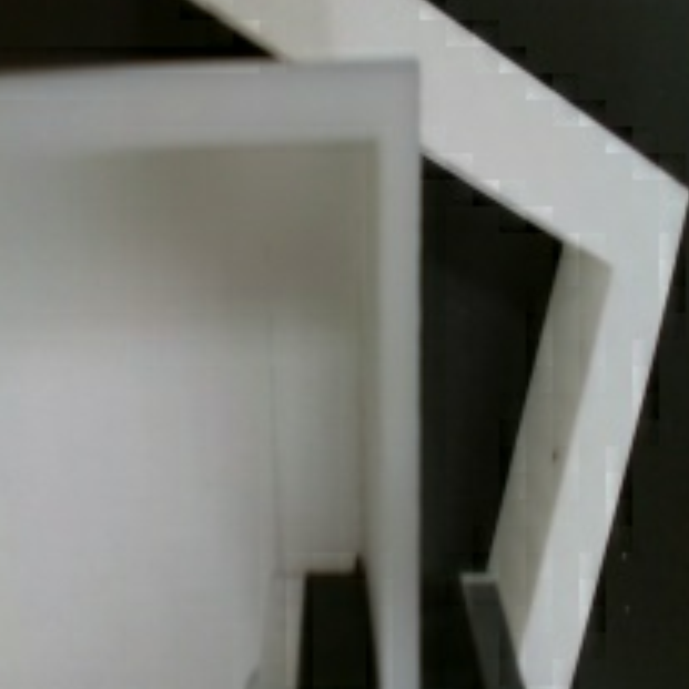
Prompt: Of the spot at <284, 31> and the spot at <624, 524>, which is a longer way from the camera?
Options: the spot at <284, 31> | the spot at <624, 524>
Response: the spot at <624, 524>

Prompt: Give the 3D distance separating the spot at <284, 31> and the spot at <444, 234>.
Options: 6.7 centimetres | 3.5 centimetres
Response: 6.7 centimetres

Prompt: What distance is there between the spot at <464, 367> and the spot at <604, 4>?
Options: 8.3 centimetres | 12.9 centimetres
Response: 8.3 centimetres

